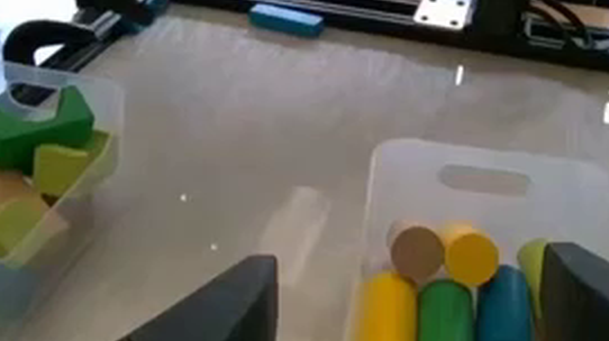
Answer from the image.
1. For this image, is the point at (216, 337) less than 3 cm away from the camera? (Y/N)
N
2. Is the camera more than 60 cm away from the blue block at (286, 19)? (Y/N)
Y
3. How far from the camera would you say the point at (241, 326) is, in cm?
about 8 cm
